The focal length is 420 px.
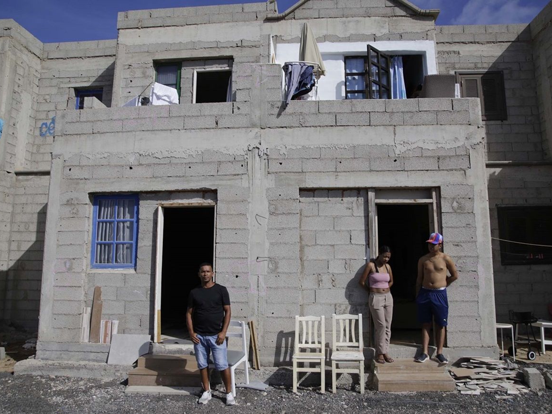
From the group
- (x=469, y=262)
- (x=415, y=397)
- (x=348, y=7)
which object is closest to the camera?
(x=415, y=397)

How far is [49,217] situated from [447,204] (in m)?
6.63

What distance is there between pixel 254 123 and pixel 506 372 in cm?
536

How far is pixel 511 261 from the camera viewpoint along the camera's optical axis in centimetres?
943

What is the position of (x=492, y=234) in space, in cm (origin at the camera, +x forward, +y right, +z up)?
(960, 493, -63)

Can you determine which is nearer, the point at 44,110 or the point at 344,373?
the point at 344,373

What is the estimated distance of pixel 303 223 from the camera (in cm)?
688

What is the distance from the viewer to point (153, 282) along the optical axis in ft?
22.9

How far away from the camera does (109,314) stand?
7042 mm

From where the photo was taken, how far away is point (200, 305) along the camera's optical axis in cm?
555

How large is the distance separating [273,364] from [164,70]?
26.6 ft

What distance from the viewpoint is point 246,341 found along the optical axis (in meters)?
6.45

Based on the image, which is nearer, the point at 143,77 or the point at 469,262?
the point at 469,262

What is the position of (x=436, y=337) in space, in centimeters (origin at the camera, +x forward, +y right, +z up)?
(641, 243, -198)

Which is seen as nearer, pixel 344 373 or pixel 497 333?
pixel 344 373

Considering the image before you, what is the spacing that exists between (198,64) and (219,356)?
8.02 m

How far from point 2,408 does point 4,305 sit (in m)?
5.98

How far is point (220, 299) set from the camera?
5.63m

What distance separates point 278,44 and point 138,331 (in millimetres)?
7638

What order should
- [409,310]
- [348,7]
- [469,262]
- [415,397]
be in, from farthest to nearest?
[348,7], [409,310], [469,262], [415,397]

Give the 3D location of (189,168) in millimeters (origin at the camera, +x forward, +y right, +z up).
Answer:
(7122, -1436, 643)

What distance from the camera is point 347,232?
6802 millimetres

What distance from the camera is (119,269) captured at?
23.6 feet
